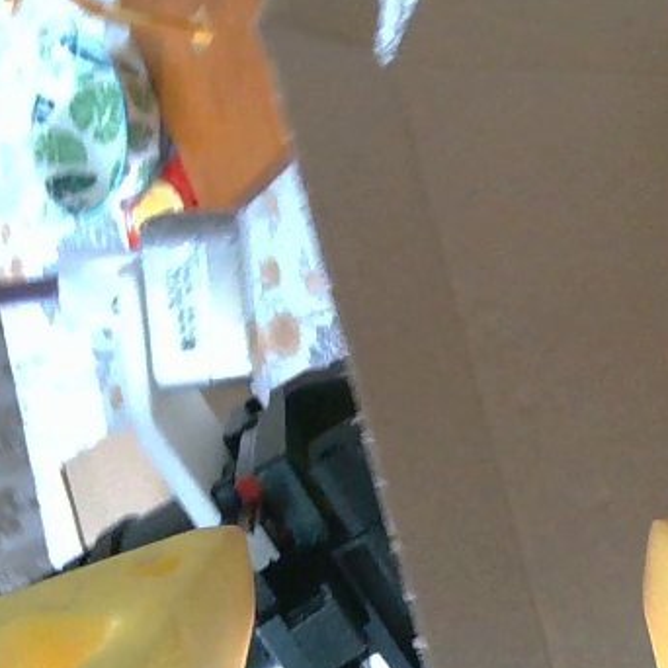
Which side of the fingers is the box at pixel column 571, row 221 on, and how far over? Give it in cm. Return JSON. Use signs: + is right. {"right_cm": 3.3}
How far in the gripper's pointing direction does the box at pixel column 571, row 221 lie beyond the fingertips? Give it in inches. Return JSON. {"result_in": 4.3}
